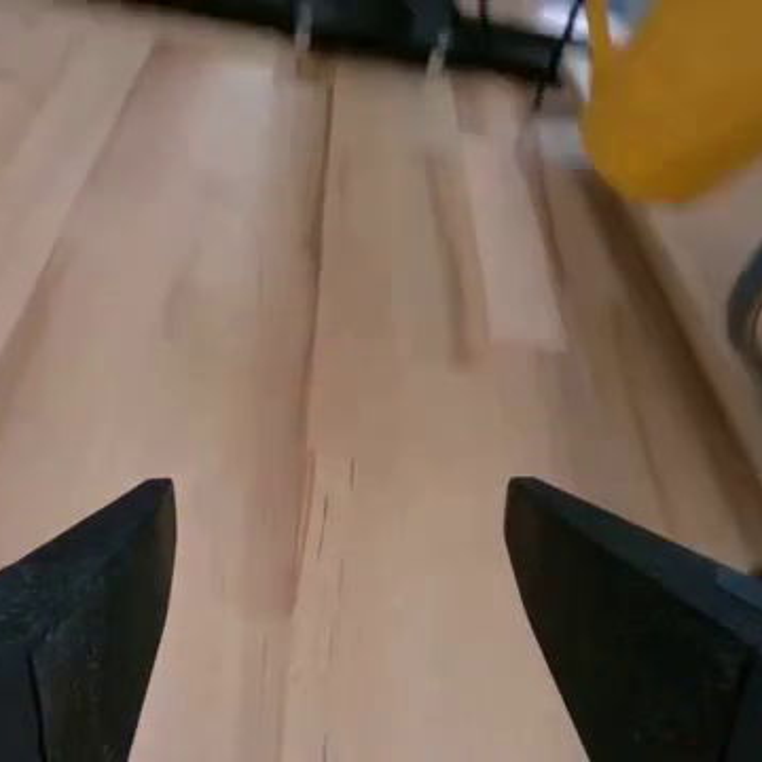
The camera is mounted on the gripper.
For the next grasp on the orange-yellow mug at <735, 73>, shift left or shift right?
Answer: Right
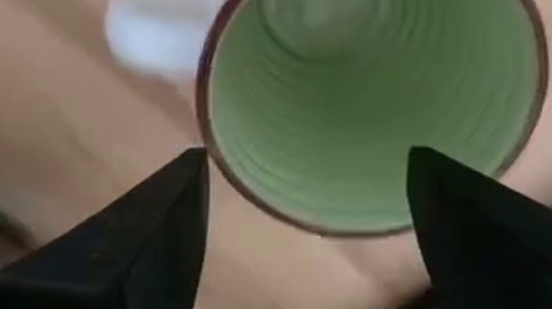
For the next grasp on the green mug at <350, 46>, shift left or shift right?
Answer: Right
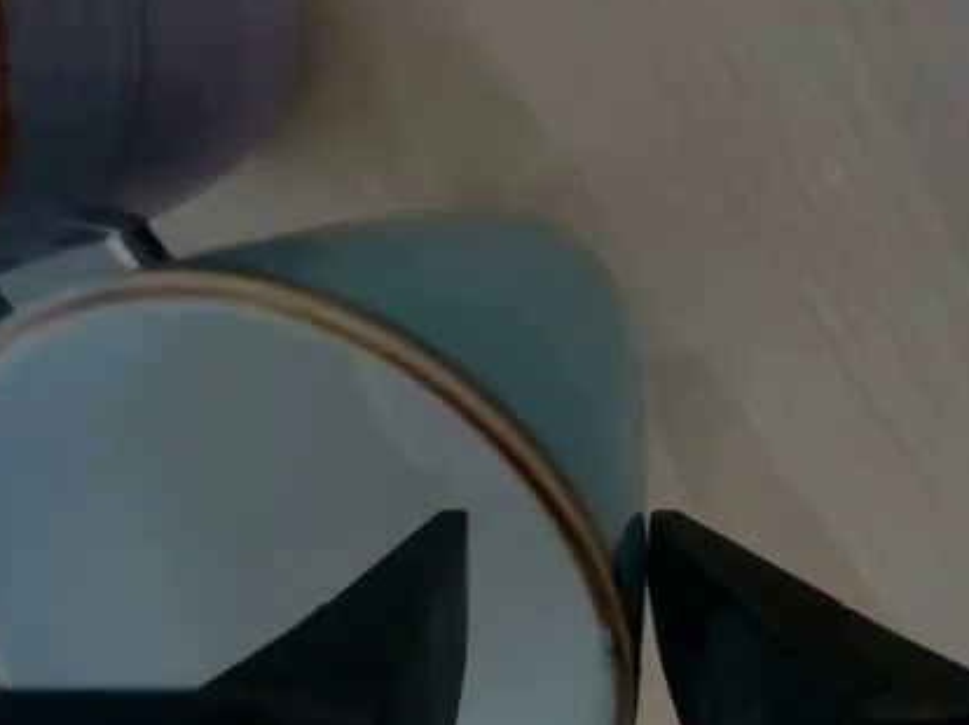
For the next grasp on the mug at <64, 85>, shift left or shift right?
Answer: Left
